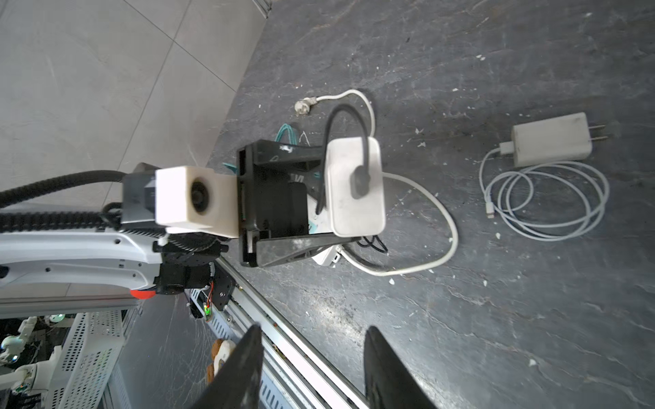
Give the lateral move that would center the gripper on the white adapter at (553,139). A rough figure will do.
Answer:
It's 27 centimeters to the right.
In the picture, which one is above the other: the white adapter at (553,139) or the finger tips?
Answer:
In the picture, the white adapter at (553,139) is above the finger tips.
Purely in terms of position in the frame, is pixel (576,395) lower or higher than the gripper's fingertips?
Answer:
In the frame, pixel (576,395) appears lower than the gripper's fingertips.
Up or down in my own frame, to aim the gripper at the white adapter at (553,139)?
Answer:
It's up in the gripper's frame.
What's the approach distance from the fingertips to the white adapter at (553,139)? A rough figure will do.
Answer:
19 centimeters or so.
